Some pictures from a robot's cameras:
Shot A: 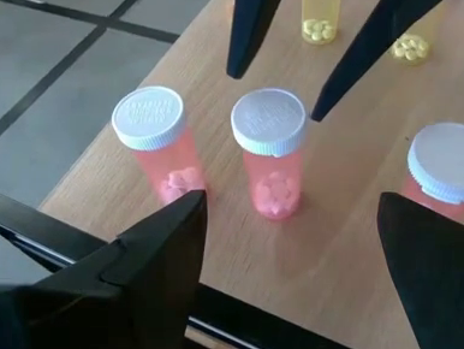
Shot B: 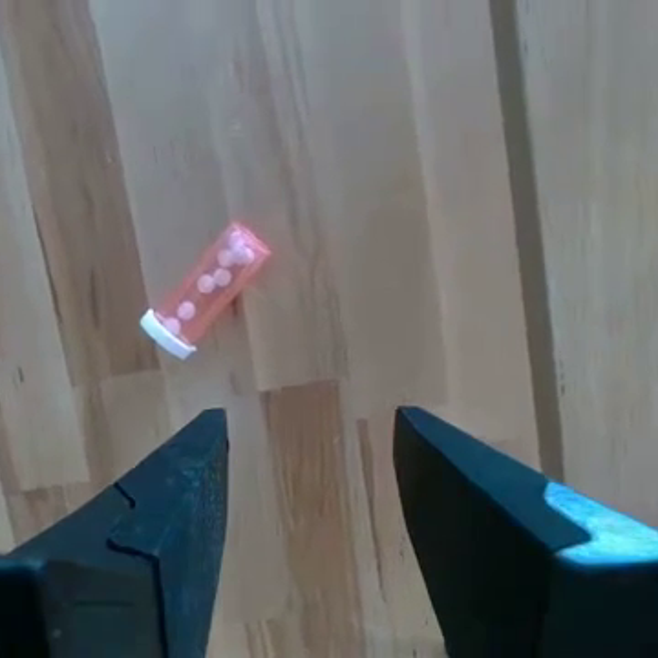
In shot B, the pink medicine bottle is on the left.
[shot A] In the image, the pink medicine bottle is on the left.
